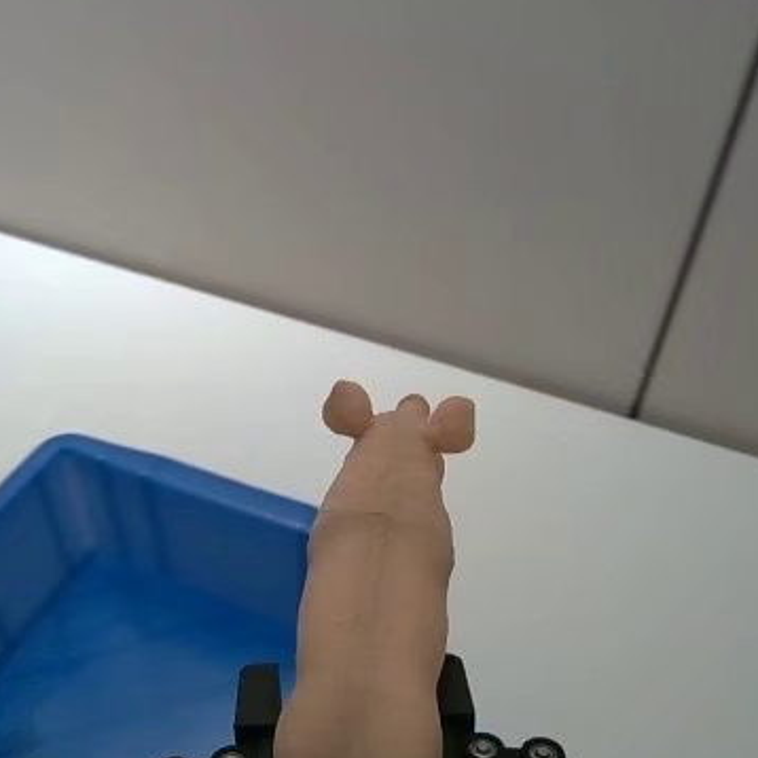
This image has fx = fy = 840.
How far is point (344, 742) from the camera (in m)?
0.144
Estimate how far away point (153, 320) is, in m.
0.565
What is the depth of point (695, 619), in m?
0.395
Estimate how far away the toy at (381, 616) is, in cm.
15.8
